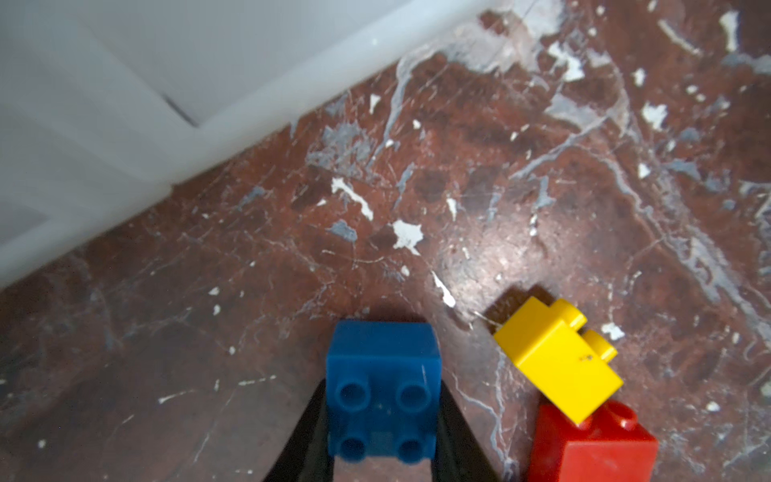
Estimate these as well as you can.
which way should the gripper go, right or left, to give the yellow brick @ (557, 358) more room?
left
In terms of the image's left and right, which way does the yellow brick @ (557, 358) go to reach the blue brick @ (382, 390)?
left
